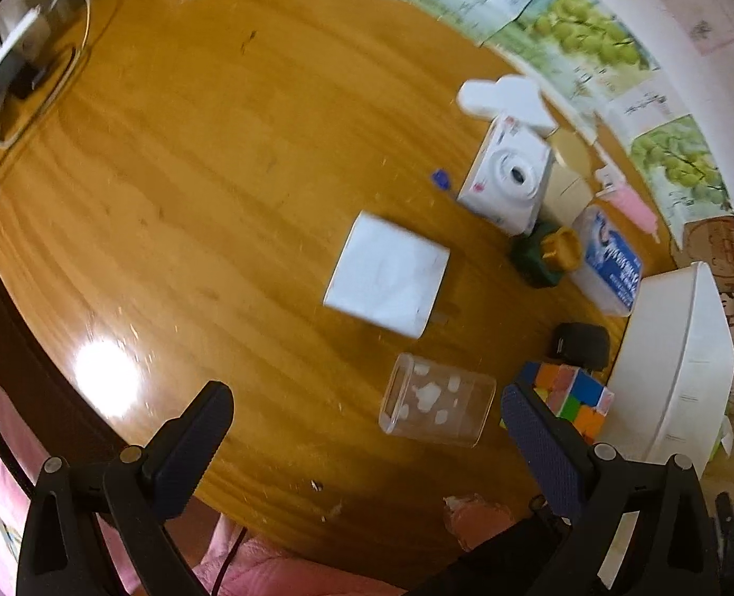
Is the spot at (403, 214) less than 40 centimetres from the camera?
Yes.
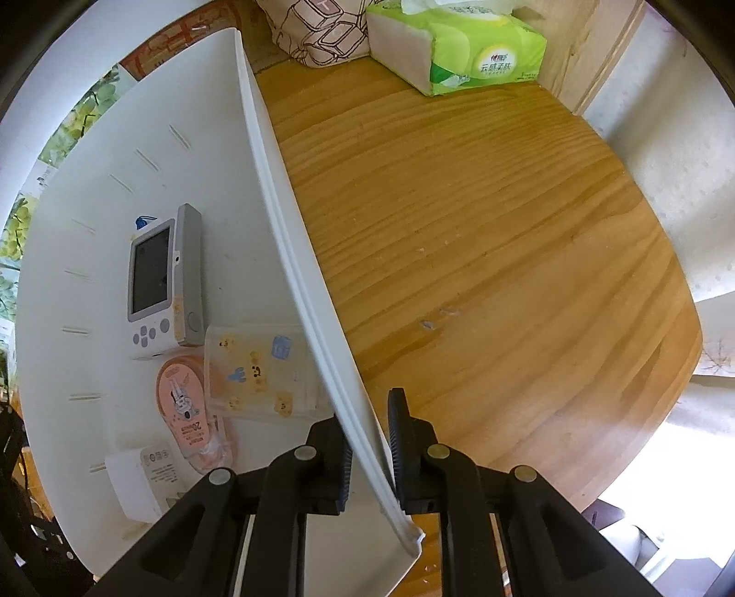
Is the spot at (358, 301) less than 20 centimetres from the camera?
Yes.
